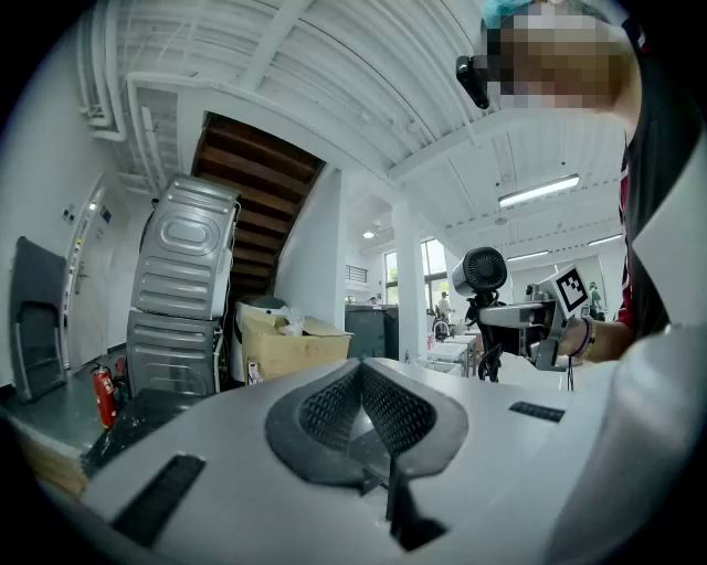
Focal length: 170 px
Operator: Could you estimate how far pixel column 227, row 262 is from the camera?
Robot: 95.1 centimeters
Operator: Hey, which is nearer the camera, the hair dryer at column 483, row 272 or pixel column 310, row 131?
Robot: the hair dryer at column 483, row 272
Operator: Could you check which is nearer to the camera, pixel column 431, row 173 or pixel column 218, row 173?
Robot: pixel column 218, row 173
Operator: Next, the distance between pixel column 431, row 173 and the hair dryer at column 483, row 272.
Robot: 223.5 centimeters
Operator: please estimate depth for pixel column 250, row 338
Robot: 78.1 centimeters
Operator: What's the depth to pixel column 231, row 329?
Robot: 148.6 centimeters
